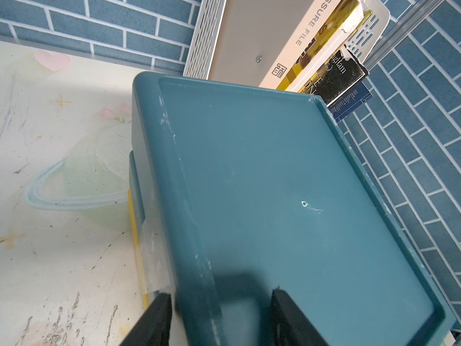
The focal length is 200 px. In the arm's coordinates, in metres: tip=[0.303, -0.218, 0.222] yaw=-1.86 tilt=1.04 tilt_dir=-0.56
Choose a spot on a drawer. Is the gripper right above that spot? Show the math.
Drawer: pixel (280, 192)
Spot straight below the gripper: (220, 293)
Offset right in the image ~ 0.037 m
Offset up in the image ~ 0.053 m
Image right, in the arm's axes = (cos(yaw), sin(yaw)) = (cos(-1.86), sin(-1.86)) = (-0.285, -0.958)
Image up, in the arm's axes = (-sin(yaw), cos(yaw)) = (0.958, -0.285)
Move = offset right * image right + offset up * image up = 0.037 * (-0.285, -0.958) + 0.053 * (0.958, -0.285) = (0.040, -0.051) m
New position = tip + move = (0.303, -0.218) + (0.040, -0.051) = (0.343, -0.269) m
Length of the move = sqrt(0.040**2 + (-0.051)**2) = 0.065 m
Lined up (within 0.02 m)? 0.065 >= 0.02, so no
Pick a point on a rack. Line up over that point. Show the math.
Rack: pixel (201, 34)
Spot straight below the gripper: (220, 293)
Offset right in the image ~ 0.004 m
Offset up in the image ~ 0.417 m
Image right, in the arm's axes = (cos(yaw), sin(yaw)) = (cos(-1.86), sin(-1.86)) = (-0.285, -0.958)
Image up, in the arm's axes = (-sin(yaw), cos(yaw)) = (0.958, -0.285)
Move = offset right * image right + offset up * image up = 0.004 * (-0.285, -0.958) + 0.417 * (0.958, -0.285) = (0.398, -0.123) m
New position = tip + move = (0.303, -0.218) + (0.398, -0.123) = (0.701, -0.341) m
Length of the move = sqrt(0.398**2 + (-0.123)**2) = 0.417 m
Lined up already (within 0.02 m)? 0.417 >= 0.02, so no
